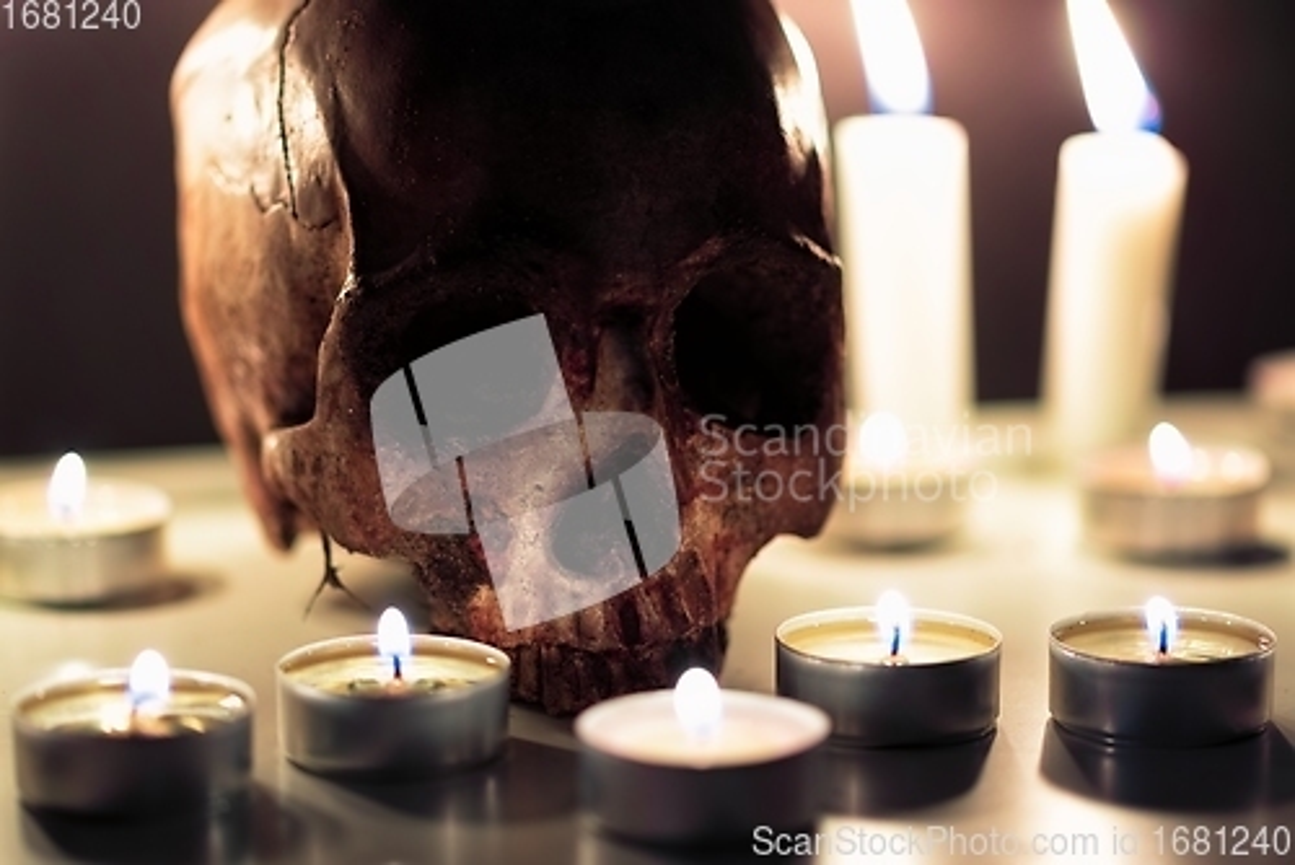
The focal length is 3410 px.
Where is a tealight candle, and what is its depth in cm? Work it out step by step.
Pixel: (700, 762)
Opposite edges: (581, 762), (814, 762)
Span in pixels = 814 − 581 = 233 px
Physical span ≈ 3.7 cm
Depth = focal length × physical span ÷ span in pixels = 3410 × 3.7 ÷ 233 = 54.2 cm
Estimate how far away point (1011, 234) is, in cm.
89.1
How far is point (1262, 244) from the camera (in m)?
0.921
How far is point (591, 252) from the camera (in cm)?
58.8
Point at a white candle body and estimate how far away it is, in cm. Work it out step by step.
Pixel: (1109, 286)
Opposite edges: (1086, 451), (1127, 133)
Span in pixels = √((1127 − 1086)² + (451 − 133)²) = 321 px
Physical span ≈ 7.5 cm
Depth = focal length × physical span ÷ span in pixels = 3410 × 7.5 ÷ 321 = 79.7 cm
